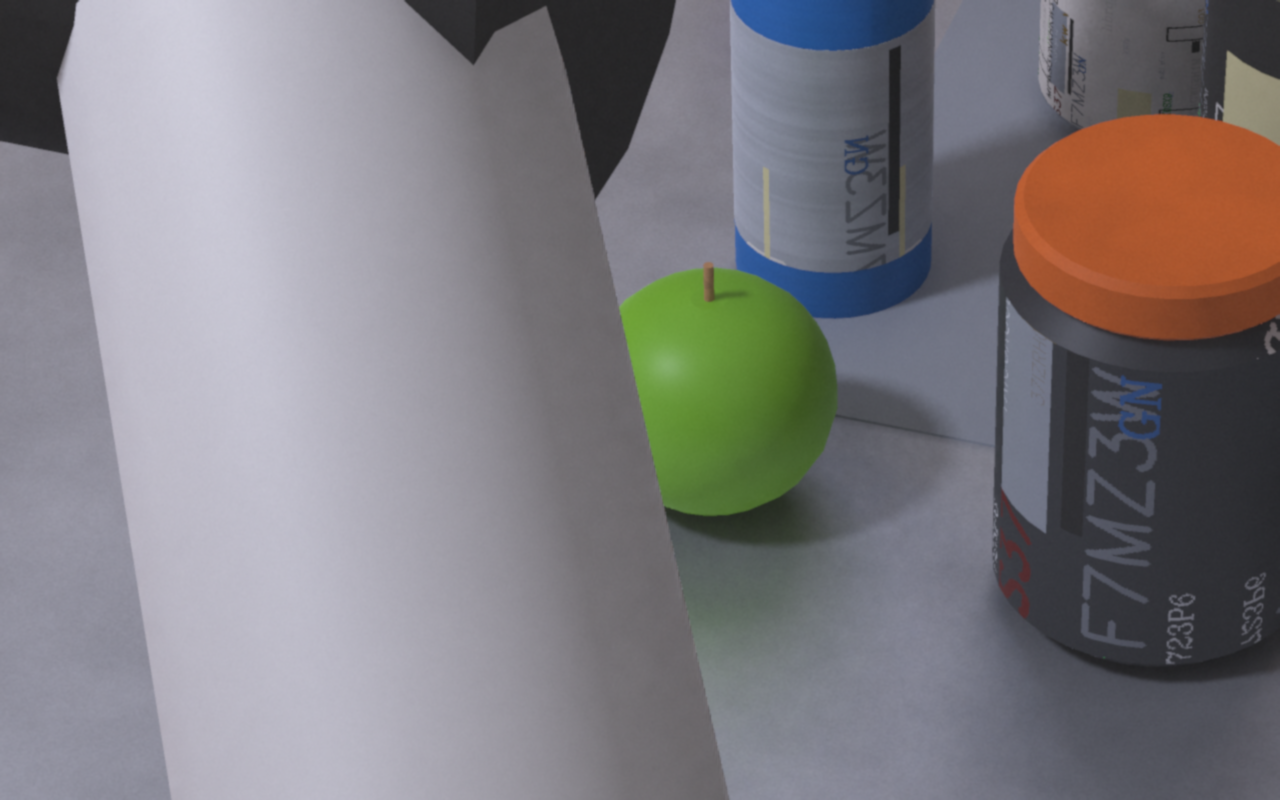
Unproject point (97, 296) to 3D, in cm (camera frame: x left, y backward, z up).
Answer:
(7.1, -59.3, 1.4)

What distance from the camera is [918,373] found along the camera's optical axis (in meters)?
1.152

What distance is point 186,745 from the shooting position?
553 millimetres

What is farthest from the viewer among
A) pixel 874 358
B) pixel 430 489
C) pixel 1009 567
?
pixel 874 358

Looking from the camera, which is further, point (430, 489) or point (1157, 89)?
point (1157, 89)

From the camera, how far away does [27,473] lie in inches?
44.56

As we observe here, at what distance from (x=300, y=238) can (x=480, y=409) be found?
0.033 meters

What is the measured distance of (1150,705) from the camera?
3.452 ft

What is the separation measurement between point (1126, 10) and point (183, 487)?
2.194 ft

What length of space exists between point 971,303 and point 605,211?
0.106 m

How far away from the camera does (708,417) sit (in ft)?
3.523

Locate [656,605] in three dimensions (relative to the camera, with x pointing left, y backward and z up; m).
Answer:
(-0.002, -0.557, -0.025)

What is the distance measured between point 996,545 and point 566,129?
49.3 cm

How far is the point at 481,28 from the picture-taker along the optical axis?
1.917ft

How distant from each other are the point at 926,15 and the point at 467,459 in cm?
59.6

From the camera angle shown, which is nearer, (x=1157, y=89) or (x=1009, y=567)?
(x=1009, y=567)

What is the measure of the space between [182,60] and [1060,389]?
1.513ft

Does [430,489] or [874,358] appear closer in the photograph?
[430,489]

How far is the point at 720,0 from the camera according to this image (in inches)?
50.82

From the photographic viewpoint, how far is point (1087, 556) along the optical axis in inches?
40.90

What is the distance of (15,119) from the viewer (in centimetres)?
62.7

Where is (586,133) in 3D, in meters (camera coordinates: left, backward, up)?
(0.008, -0.633, 0.037)

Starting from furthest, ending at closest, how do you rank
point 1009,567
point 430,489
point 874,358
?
point 874,358, point 1009,567, point 430,489
